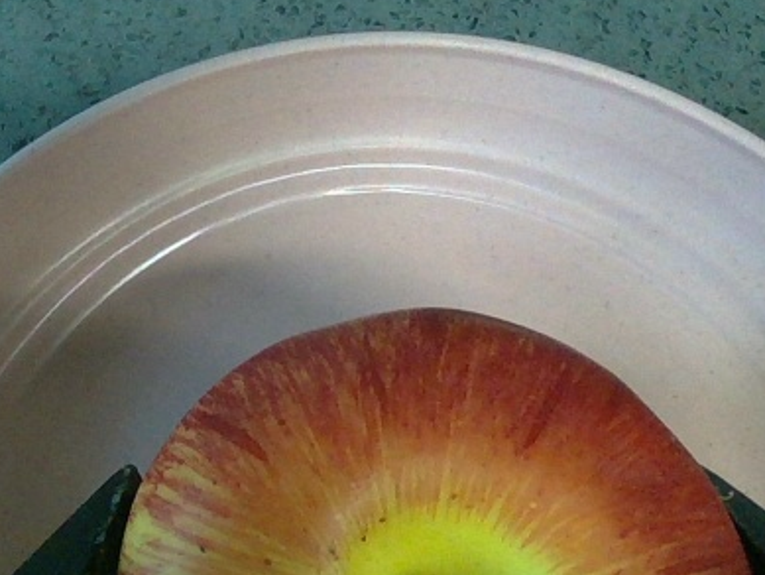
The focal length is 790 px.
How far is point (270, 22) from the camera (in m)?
0.185
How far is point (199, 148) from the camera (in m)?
0.146
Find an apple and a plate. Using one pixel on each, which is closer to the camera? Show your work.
Apple: pixel (419, 546), depth ~ 7.3 cm
Plate: pixel (268, 193), depth ~ 15.2 cm
Depths: 7.3 < 15.2
Closer to the camera: apple
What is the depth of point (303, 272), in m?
0.152
